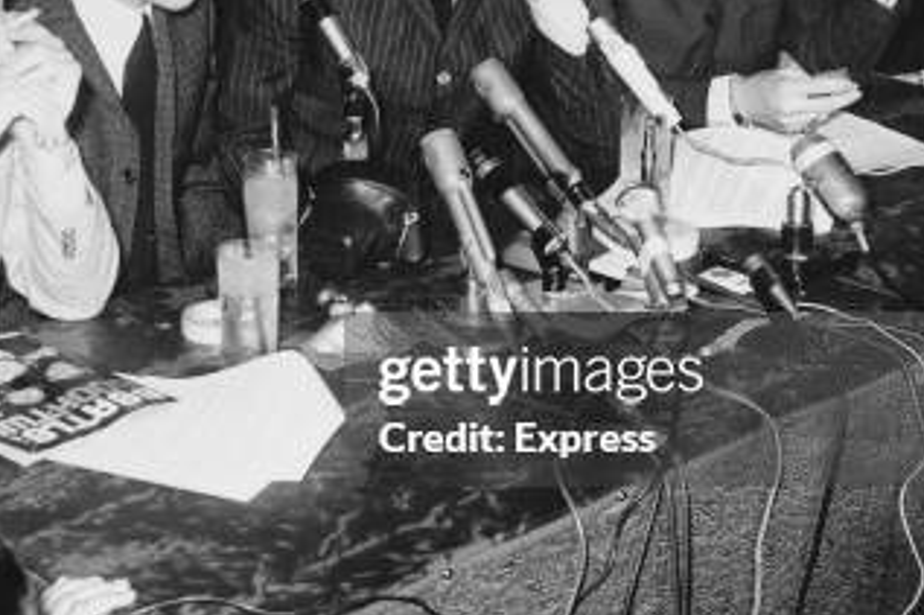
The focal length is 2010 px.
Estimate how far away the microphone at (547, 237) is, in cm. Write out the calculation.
Edge pixels: (508, 185), (563, 287)
Actual span across the view ≈ 13.7 cm
Span in pixels = √((563 - 508)² + (287 - 185)²) = 116 px
Distance = focal length · actual span / span in pixels = 2010 · 13.7 / 116 = 237.4 cm
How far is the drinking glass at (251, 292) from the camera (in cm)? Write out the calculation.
Edge pixels: (244, 239), (244, 359)
Actual span across the view ≈ 13.7 cm
Span in pixels = 359 - 239 = 120 px
Distance = focal length · actual span / span in pixels = 2010 · 13.7 / 120 = 229.5 cm
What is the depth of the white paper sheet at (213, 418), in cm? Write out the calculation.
Edge pixels: (45, 460), (339, 405)
Actual span across the view ≈ 30.7 cm
Span in pixels = √((339 - 45)² + (460 - 405)²) = 299 px
Distance = focal length · actual span / span in pixels = 2010 · 30.7 / 299 = 206.4 cm
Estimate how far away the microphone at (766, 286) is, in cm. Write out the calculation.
Edge pixels: (753, 253), (791, 318)
Actual span across the view ≈ 9.0 cm
Span in pixels = √((791 - 753)² + (318 - 253)²) = 75 px
Distance = focal length · actual span / span in pixels = 2010 · 9.0 / 75 = 241.2 cm
